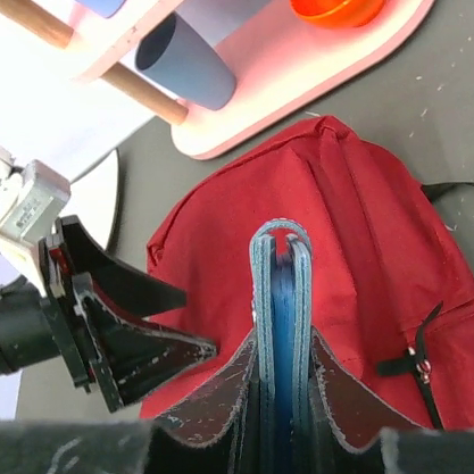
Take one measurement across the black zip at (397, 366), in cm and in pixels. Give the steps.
True size ≈ 3.5 cm
Opposite edges: (377, 367), (430, 366)
Size in the image = √((430 − 377)² + (367 − 366)²) = 53 px
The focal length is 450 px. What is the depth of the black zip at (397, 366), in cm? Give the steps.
Depth = focal length × true size / size in the image = 450 × 3.5 / 53 = 29.7 cm
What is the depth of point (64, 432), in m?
0.033
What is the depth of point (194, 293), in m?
0.387
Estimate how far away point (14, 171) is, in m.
0.277
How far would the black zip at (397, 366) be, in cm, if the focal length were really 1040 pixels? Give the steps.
Depth = focal length × true size / size in the image = 1040 × 3.5 / 53 = 68.7 cm
